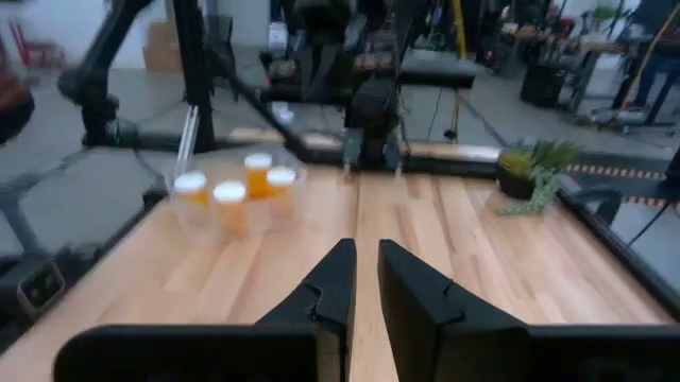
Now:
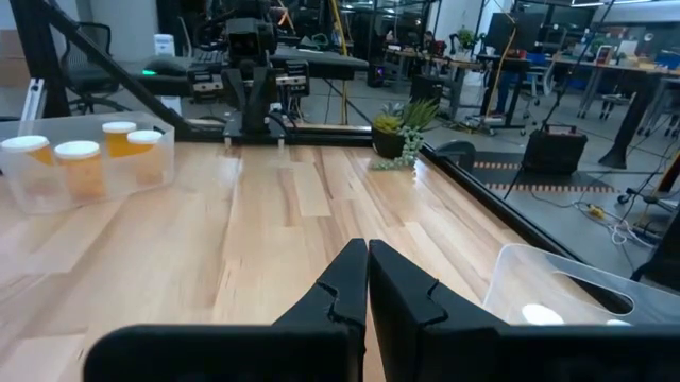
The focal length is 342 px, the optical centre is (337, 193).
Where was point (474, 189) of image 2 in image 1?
[618, 254]
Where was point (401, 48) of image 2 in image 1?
[518, 26]
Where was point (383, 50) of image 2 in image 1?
[495, 29]
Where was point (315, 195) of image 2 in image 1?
[436, 246]
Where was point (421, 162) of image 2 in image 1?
[551, 206]
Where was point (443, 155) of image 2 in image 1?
[581, 202]
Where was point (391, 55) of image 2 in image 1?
[505, 36]
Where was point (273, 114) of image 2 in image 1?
[390, 140]
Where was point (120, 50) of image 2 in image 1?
[238, 36]
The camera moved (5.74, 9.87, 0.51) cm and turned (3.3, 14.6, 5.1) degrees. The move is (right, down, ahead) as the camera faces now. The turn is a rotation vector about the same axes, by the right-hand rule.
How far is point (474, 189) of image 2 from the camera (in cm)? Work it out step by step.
In image 1: (618, 254)
Lens distortion: small
Corrected for the turn = (618, 254) rotated by (-3.3, -14.6, -5.1) degrees = (501, 246)
Parallax in y = 246 - 189 = 57 px
Pixels from centre = 246 - 193 = 53 px
Depth = (focal length × move down - pixels from centre × move ahead) / parallax = (342 × 9.87 - 53 × 0.51) / 57 = (3375.54 - 27.03) / 57 = 3348.51 / 57 = 58.7 cm
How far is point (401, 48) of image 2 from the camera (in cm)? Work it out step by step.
In image 1: (518, 26)
Lens distortion: small
Corrected for the turn = (518, 26) rotated by (-3.3, -14.6, -5.1) degrees = (402, 53)
Parallax in y = 53 - 48 = 5 px, too small to triangulate
Depth ≈ 533.0 cm
